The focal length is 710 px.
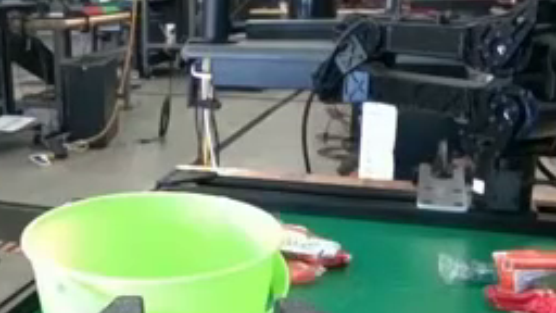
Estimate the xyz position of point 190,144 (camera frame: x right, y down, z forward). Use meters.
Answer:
(-0.595, -0.078, 4.677)

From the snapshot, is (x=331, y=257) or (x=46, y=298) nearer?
(x=46, y=298)

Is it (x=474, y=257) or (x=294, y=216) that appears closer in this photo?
(x=474, y=257)

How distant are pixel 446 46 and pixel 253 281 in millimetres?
529

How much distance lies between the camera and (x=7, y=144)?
14.890 ft

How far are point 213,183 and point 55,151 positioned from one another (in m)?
3.761

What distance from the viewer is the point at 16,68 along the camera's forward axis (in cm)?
525.5

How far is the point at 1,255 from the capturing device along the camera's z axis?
2821 mm

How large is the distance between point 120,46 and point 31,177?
1.898 meters

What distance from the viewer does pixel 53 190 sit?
3657mm

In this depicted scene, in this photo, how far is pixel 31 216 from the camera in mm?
3267

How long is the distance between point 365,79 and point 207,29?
1.372 feet

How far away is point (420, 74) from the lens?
32.50 inches

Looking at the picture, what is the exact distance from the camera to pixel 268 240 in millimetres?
408

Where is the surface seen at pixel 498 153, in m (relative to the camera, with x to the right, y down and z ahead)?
(0.212, -0.001, 0.748)

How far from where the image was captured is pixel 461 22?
805 mm

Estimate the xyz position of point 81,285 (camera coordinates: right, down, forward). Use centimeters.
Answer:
(-9.3, 6.1, 32.0)

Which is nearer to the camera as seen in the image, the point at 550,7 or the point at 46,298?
the point at 46,298

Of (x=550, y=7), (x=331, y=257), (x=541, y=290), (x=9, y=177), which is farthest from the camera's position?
(x=9, y=177)

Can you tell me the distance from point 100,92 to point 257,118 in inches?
42.21

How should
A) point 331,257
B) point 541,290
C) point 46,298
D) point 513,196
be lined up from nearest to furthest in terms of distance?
1. point 46,298
2. point 541,290
3. point 331,257
4. point 513,196

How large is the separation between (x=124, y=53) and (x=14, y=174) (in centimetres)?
150.8

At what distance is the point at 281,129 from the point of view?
4.455 m
